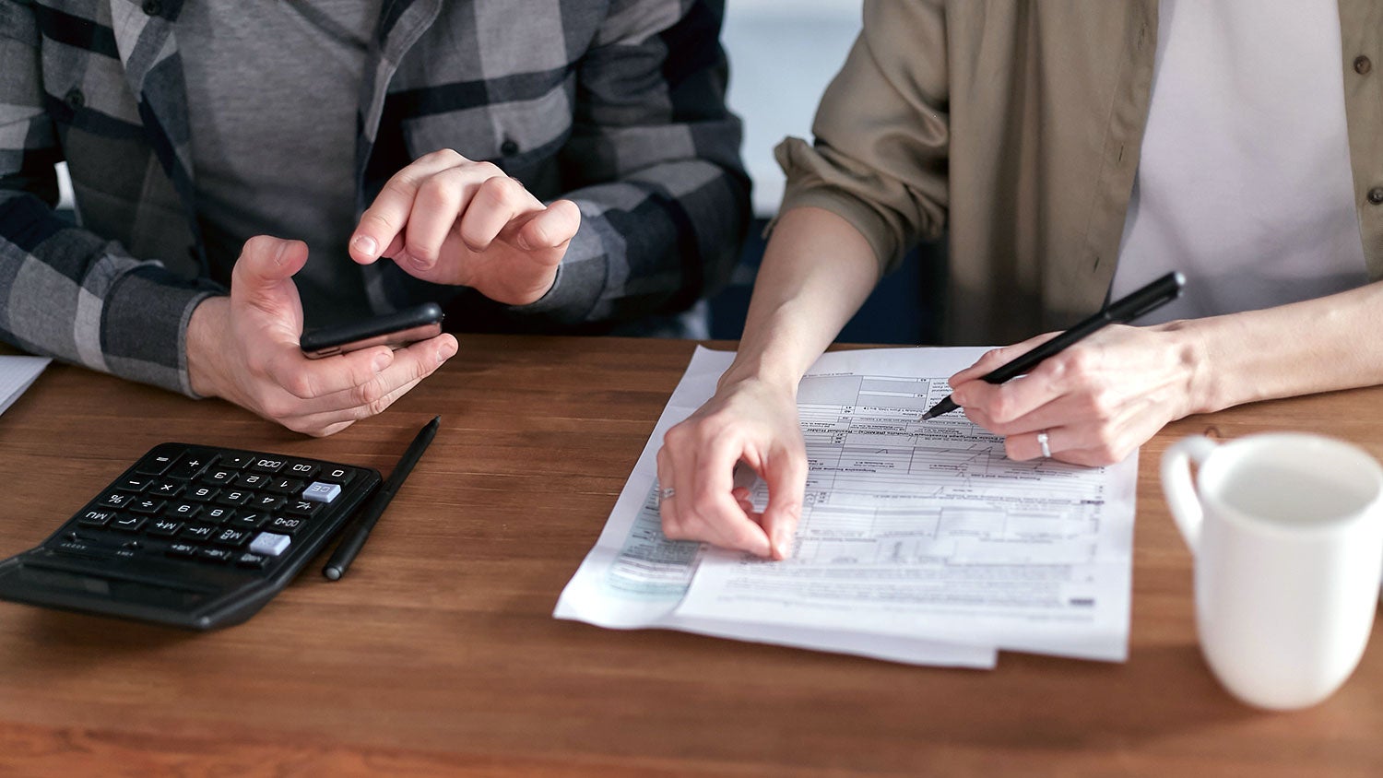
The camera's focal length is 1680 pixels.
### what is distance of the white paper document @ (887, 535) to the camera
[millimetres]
786 mm

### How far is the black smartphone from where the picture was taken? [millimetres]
868 mm

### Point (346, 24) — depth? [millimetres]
1153 mm

